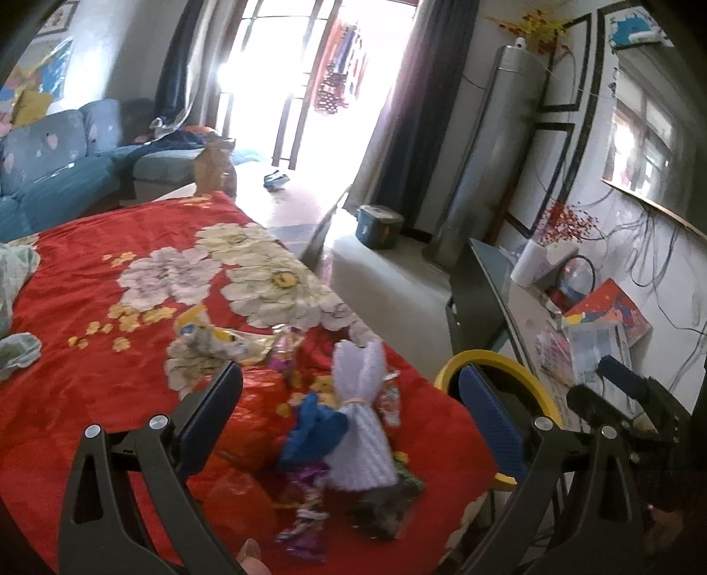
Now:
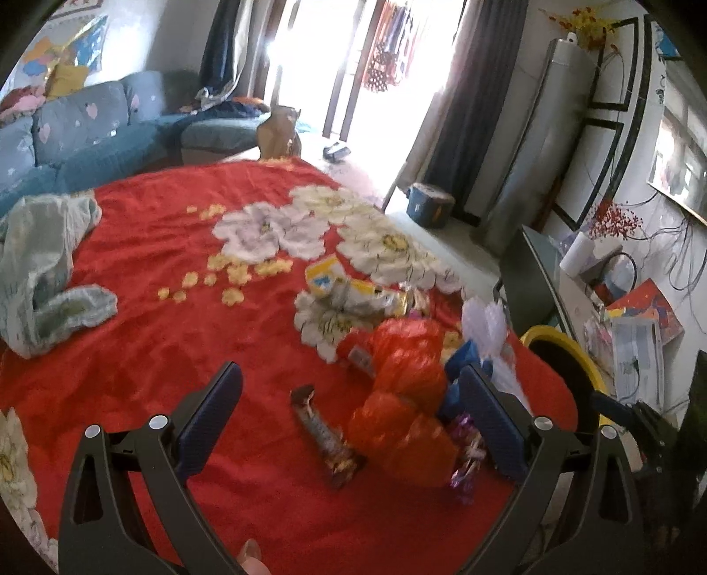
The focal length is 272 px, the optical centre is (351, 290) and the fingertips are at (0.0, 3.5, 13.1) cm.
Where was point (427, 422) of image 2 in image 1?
[237, 479]
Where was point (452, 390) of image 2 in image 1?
[289, 443]
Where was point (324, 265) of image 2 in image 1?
[191, 313]
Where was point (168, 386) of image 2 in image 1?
[68, 420]
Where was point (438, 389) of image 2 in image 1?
[258, 445]
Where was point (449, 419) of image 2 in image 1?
[281, 474]
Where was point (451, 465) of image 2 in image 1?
[269, 523]
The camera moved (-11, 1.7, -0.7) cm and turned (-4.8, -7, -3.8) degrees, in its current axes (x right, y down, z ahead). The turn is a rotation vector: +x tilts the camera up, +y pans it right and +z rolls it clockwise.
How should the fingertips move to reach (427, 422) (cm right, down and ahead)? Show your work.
Same point in image 1: (237, 479)
Lens distortion: too large to triangulate
Depth ≈ 15.3 cm
Right of the camera ≈ 4.8 cm
Down from the camera ≈ 8.3 cm
From the fingertips = (right, down, depth) - fingertips = (4.8, 8.3, 15.3) - (0.0, 3.5, 13.1) = (4.8, 4.8, 2.2) cm
Between the fingers? no
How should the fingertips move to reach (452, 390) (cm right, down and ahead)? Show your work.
Same point in image 1: (289, 443)
Lens distortion: too large to triangulate
Depth ≈ 19.2 cm
Right of the camera ≈ 7.9 cm
Down from the camera ≈ 7.8 cm
From the fingertips = (right, down, depth) - fingertips = (7.9, 7.8, 19.2) - (0.0, 3.5, 13.1) = (7.9, 4.3, 6.1) cm
Between the fingers? no
